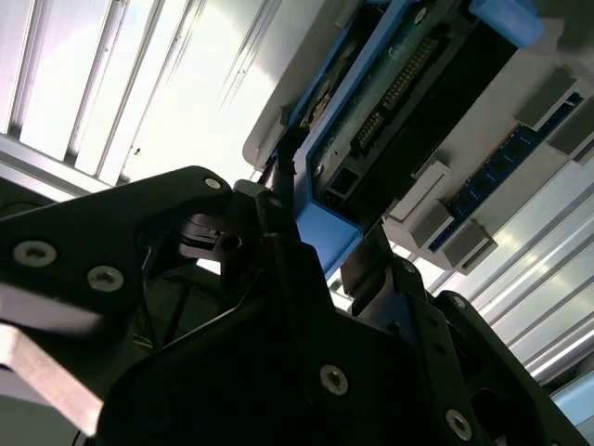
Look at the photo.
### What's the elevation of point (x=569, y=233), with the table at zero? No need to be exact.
0 mm.

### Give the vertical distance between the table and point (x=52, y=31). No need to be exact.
0 mm.

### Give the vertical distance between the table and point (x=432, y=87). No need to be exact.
159 mm.

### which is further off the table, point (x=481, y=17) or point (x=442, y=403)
Point (x=442, y=403).

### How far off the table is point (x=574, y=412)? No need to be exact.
33 mm.

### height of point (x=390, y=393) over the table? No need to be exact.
213 mm.

